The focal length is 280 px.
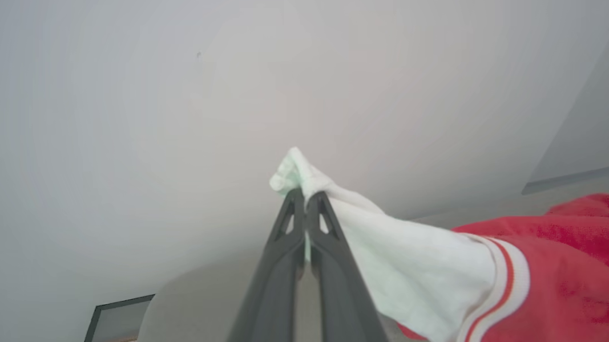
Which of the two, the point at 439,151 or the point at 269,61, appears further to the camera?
the point at 439,151

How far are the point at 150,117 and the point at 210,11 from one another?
0.198m

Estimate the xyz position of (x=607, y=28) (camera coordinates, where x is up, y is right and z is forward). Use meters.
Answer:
(0.243, 0.521, 0.425)

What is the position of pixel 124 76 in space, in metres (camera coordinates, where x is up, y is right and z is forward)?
(0.138, -0.261, 0.399)

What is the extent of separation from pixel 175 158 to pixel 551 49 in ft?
2.242

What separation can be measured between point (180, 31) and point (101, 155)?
0.257 meters

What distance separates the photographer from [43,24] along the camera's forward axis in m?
0.339

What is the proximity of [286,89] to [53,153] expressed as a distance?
0.390 m

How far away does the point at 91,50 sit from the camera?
1.213 feet

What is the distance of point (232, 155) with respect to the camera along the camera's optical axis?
0.519 metres

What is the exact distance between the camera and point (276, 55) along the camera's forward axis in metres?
0.404

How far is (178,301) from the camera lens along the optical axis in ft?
1.651

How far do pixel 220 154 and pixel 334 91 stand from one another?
232mm

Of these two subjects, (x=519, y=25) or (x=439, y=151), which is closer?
(x=519, y=25)

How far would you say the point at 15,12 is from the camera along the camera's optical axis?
32.4 centimetres

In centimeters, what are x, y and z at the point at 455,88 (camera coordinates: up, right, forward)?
(14.7, 26.9, 48.2)

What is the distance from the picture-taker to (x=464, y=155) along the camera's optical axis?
0.604m

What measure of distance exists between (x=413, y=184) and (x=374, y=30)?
1.249ft

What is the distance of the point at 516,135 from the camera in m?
0.581

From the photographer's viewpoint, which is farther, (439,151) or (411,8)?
(439,151)

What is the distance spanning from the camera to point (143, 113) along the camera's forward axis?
44.1cm
